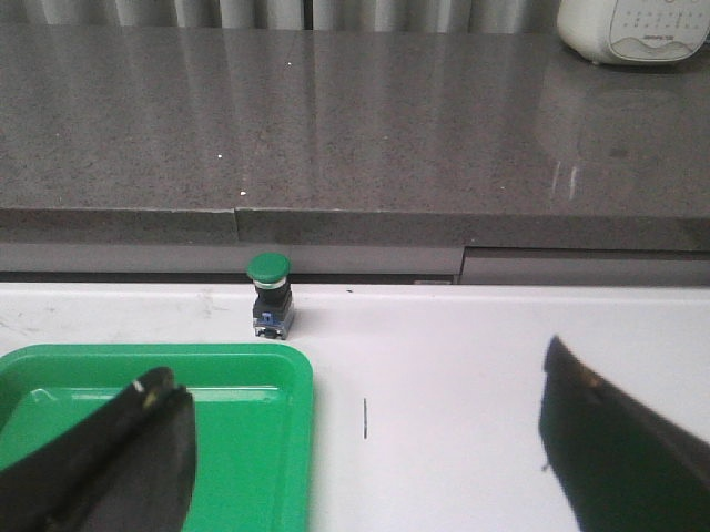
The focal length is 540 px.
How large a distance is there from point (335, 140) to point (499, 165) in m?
0.191

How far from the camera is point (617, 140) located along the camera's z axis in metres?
0.657

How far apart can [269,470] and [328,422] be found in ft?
0.197

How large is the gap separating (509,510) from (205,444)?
0.743 ft

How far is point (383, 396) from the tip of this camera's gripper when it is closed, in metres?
0.356

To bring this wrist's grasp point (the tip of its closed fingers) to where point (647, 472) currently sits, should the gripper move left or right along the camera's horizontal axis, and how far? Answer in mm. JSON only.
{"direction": "right", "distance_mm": 39}

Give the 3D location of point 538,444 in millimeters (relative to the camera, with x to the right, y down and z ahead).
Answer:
(144, 148, 424)

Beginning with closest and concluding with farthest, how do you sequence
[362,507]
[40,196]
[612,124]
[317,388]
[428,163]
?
[362,507], [317,388], [40,196], [428,163], [612,124]

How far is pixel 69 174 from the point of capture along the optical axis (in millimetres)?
567

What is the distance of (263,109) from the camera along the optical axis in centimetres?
71.9

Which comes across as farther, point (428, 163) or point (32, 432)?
point (428, 163)

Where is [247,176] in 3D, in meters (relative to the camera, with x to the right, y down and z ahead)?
(-0.108, -0.080, 0.571)

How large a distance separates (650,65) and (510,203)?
1.714 ft

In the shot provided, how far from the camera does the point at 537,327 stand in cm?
52.9

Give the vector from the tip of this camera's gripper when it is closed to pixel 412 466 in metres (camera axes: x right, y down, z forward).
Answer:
(0.042, 0.127, 0.292)

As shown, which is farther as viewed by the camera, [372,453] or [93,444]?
[372,453]

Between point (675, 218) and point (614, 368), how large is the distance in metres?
0.157

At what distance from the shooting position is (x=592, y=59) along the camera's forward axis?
0.871 meters

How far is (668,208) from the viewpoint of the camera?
530 mm

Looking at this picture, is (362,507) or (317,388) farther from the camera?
(317,388)

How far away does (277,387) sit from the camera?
1.514ft

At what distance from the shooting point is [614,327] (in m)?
0.529

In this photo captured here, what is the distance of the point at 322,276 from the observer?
0.583 meters

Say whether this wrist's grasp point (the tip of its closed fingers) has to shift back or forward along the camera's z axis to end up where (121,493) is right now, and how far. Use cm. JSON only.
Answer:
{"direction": "back", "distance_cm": 2.8}

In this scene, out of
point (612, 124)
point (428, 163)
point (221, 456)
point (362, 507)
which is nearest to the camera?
point (362, 507)

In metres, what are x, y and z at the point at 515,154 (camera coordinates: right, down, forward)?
(0.186, -0.112, 0.622)

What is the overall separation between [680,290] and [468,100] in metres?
0.359
